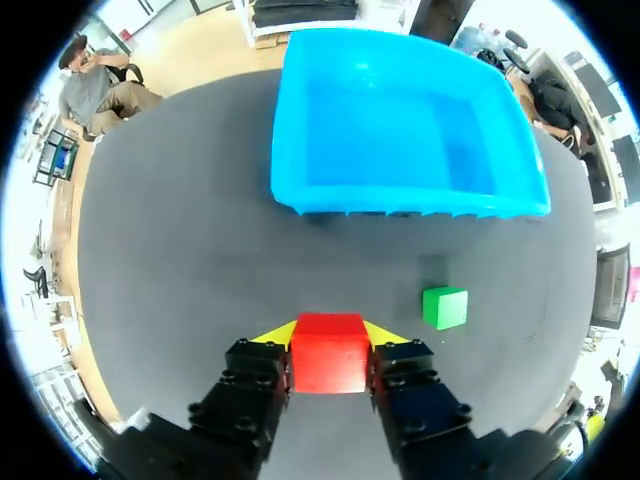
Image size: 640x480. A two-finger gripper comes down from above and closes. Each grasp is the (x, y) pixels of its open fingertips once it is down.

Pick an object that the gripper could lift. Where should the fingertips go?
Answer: [[406, 301], [467, 307]]

